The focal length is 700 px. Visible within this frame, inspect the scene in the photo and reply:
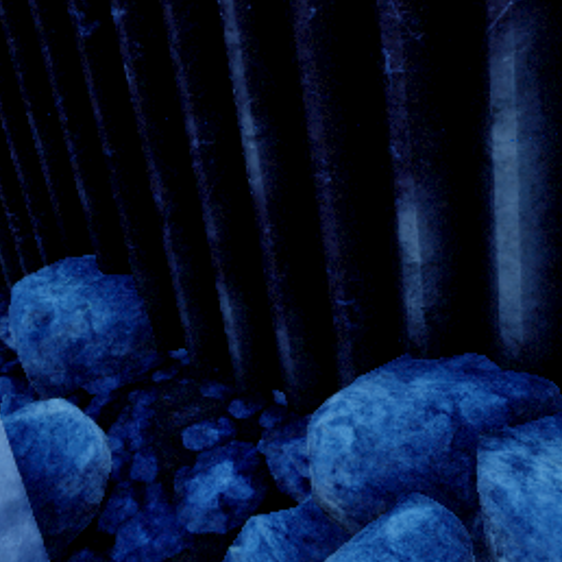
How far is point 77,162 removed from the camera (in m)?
5.47

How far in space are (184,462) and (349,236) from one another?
1953 mm

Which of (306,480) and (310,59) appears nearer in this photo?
(310,59)

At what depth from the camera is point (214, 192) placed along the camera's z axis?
4.62 metres

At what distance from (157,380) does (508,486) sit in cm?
309

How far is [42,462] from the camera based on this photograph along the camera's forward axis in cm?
448

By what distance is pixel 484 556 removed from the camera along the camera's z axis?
3.66m

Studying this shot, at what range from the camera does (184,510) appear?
4467 millimetres

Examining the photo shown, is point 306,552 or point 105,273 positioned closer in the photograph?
point 306,552

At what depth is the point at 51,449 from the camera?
4.51m

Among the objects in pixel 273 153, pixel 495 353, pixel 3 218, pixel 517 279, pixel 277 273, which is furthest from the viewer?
pixel 3 218

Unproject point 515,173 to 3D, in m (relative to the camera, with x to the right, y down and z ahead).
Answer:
(0.99, -0.49, 3.28)

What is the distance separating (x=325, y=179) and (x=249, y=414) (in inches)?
78.4

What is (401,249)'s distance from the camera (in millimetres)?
3848

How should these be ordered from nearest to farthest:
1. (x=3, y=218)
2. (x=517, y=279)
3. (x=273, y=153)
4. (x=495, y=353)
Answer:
1. (x=517, y=279)
2. (x=495, y=353)
3. (x=273, y=153)
4. (x=3, y=218)

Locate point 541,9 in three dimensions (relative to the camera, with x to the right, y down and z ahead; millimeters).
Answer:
(1019, -1105, 2959)

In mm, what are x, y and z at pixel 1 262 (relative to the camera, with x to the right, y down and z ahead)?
(-3115, -205, 7320)

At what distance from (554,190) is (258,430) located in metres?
2.57

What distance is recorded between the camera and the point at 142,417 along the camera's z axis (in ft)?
17.1

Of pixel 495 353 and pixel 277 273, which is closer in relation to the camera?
pixel 495 353

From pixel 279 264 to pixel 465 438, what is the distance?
1.51m

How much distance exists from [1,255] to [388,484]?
525 centimetres

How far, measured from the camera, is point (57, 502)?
14.5 ft
